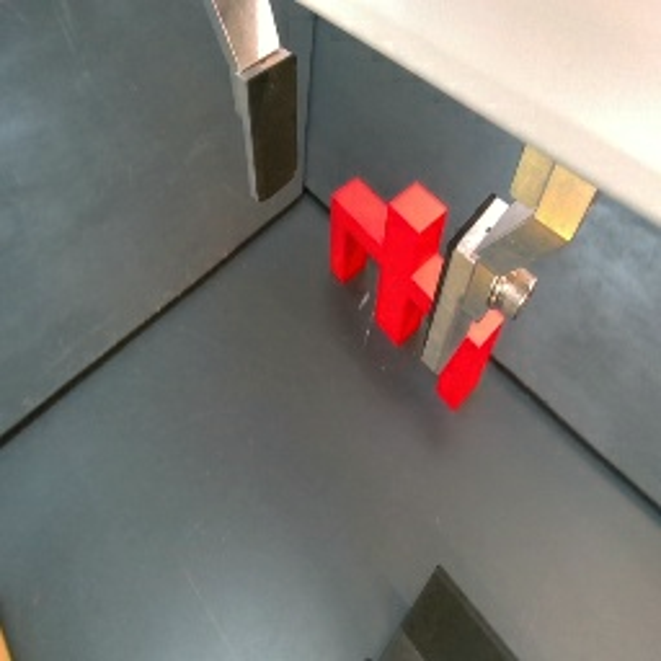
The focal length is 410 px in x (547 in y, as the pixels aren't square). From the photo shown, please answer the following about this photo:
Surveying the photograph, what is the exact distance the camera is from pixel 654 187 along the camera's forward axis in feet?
0.200

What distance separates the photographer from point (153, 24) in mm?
353

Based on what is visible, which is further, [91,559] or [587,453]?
[587,453]

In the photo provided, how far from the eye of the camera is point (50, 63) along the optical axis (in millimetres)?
313

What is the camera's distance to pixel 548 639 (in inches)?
10.00

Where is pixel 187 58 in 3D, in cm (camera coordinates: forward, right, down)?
(36.9, -12.5, -19.0)

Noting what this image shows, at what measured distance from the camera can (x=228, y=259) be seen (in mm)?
404

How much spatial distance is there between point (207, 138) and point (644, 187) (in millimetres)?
378

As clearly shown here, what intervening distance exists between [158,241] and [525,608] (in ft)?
1.167

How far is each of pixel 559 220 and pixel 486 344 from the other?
0.206 meters

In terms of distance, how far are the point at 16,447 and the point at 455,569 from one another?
333 millimetres

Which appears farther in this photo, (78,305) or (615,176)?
(78,305)

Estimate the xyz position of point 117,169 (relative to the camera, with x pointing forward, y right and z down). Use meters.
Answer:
(0.341, -0.174, -0.105)

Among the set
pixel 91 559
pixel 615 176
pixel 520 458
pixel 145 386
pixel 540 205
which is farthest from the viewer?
pixel 145 386

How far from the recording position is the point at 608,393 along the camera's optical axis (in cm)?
30.1

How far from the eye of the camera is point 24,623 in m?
0.255

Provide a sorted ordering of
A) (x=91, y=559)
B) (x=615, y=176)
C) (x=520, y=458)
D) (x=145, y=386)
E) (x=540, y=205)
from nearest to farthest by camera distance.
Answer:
1. (x=615, y=176)
2. (x=540, y=205)
3. (x=91, y=559)
4. (x=520, y=458)
5. (x=145, y=386)

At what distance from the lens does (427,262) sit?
30.9 centimetres

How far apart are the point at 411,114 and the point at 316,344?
0.617 ft

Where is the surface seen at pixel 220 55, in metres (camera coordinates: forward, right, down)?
(0.386, -0.098, -0.200)

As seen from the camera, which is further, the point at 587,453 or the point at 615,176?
the point at 587,453

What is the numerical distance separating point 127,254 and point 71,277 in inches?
1.79

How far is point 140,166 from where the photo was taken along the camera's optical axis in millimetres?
351
